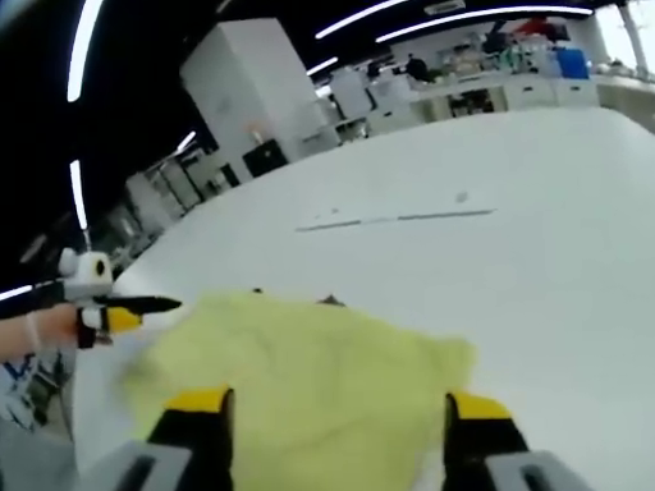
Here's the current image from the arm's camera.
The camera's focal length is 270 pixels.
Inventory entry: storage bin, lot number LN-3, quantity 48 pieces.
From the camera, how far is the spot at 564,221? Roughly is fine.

19cm

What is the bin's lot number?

The bin's lot number is LN-3.

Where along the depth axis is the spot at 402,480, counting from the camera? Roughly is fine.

9cm

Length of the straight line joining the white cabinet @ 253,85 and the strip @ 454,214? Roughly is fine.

266cm

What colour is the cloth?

Pale yellow

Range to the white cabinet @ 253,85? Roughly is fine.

225cm

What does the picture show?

A gripper's two yellow-tipped fingers are over a cloth on a white table, with another gripper at the left and a cluttered room with strip lights behind.

